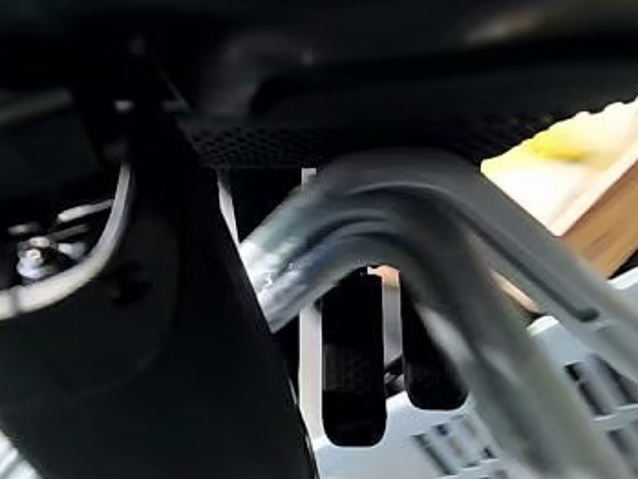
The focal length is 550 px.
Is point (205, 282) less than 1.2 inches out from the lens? No.
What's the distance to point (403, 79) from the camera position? Roughly 2.4 inches from the viewpoint.
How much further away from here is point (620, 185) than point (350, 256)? Something like 15.3 inches.
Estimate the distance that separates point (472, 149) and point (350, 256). Somewhere around 0.9 inches.
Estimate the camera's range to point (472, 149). That's 3.1 inches.
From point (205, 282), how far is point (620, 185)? Around 19.2 inches.
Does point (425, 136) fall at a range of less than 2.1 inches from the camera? No.
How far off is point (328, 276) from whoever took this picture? It's about 3.3 inches away.
